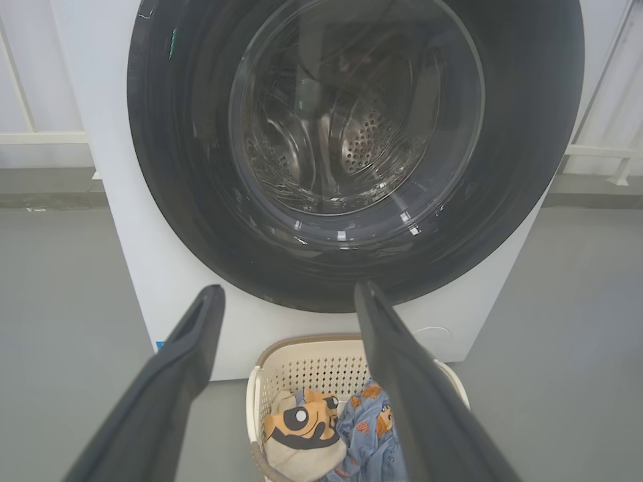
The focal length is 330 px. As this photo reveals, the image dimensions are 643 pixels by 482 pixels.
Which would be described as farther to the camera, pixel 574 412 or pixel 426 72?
pixel 574 412

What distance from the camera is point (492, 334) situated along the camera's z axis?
2.558 ft

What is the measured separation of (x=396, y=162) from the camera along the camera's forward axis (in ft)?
1.525

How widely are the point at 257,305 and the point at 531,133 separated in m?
0.415

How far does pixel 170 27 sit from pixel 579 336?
38.47 inches

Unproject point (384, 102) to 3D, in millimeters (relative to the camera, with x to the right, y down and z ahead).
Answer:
(76, -171, 413)

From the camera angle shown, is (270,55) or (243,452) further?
(243,452)

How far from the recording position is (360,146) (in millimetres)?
445

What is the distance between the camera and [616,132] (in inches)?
51.38

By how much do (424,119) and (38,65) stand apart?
109.2cm

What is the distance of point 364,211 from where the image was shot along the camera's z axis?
482 mm

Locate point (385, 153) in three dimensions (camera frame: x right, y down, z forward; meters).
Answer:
(0.084, -0.118, 0.456)

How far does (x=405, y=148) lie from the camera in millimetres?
455

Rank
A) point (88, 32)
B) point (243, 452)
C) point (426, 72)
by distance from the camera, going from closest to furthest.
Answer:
1. point (88, 32)
2. point (426, 72)
3. point (243, 452)

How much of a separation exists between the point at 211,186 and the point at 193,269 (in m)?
0.137

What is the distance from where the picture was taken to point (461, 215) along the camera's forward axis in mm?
436

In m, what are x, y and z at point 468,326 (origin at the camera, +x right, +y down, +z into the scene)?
(0.259, 0.152, 0.620)

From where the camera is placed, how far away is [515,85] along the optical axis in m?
0.352

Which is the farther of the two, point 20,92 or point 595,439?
point 20,92

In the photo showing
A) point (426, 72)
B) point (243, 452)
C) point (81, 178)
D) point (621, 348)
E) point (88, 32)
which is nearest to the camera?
point (88, 32)

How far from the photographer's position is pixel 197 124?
1.101 ft

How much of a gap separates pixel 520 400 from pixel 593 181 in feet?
3.969

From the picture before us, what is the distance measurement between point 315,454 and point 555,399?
487 millimetres
